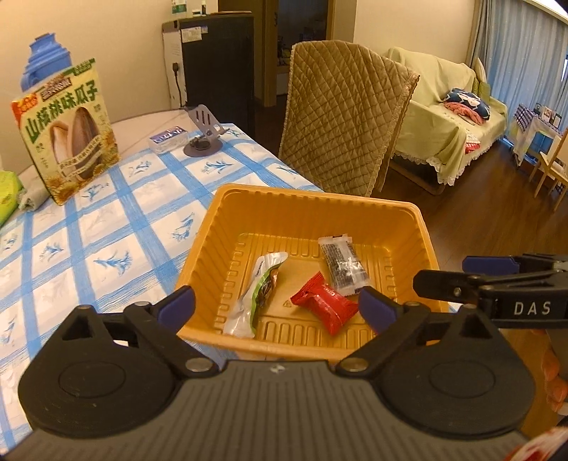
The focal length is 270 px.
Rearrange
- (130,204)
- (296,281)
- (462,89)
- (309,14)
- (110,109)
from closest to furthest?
1. (296,281)
2. (130,204)
3. (110,109)
4. (462,89)
5. (309,14)

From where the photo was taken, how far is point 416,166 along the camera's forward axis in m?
1.786

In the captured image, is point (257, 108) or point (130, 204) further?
point (257, 108)

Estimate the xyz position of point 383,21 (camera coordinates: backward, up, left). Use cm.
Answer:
(-144.2, 154.3, -80.4)

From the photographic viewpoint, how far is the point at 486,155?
7.758ft

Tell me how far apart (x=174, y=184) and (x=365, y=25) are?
184.8 centimetres

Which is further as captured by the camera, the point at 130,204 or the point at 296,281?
the point at 130,204

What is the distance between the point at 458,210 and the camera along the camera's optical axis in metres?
1.604

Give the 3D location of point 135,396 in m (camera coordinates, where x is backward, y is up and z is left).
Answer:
(-0.044, -0.038, 0.032)

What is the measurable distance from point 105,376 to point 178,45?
39.49 inches

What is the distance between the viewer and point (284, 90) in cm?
289.6

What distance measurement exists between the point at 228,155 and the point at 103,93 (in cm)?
84.8

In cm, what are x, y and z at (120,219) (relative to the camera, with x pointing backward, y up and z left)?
(-38.7, 0.9, 26.1)

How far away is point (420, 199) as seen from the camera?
166.9 cm

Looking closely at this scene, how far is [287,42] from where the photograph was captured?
2687 millimetres

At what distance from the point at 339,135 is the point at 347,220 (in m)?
0.550

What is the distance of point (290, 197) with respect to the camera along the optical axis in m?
0.338

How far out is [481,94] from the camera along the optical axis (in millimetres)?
2566

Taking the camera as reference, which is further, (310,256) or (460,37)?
(460,37)

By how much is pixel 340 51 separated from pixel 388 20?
1.473 meters

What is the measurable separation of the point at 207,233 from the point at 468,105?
2.738 meters

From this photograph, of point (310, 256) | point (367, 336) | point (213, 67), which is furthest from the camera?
point (213, 67)

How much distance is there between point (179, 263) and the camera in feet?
1.088
